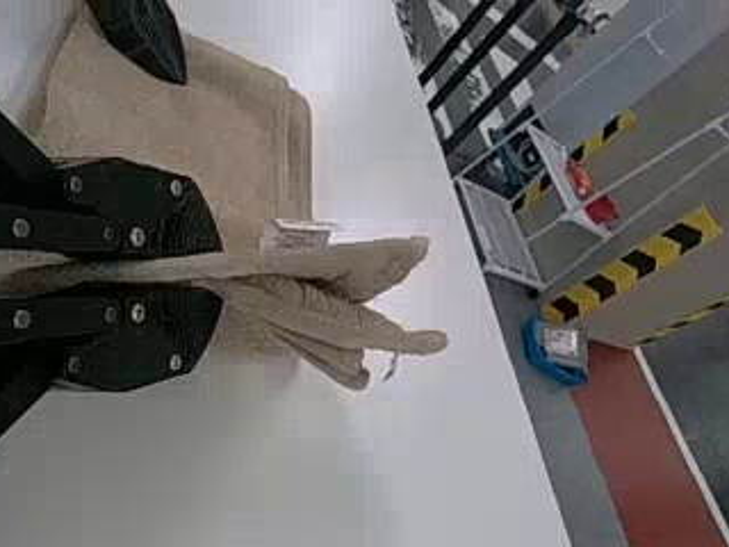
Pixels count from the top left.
Quick one: depth of pixel column 349, row 167?
That's 0.48 m.
Which of these two is further from the camera: pixel column 702, row 295, pixel column 673, row 162?
Pixel column 702, row 295 is more distant.
Who's farther from the camera here, pixel column 554, row 397 or pixel column 206, row 468?
It's pixel column 554, row 397.
I'm wondering how far pixel column 579, row 463 is from pixel column 554, row 397.
Looks like 0.26 m.
Camera-to-pixel column 579, row 463 range?
Pixel column 579, row 463 sits about 1.83 m away.
How far away from the viewer does pixel column 659, row 53 sit?
Close to 2.00 m.
Now find how far pixel column 659, row 53 is from pixel column 702, row 295.
Best guess: 1.11 m.
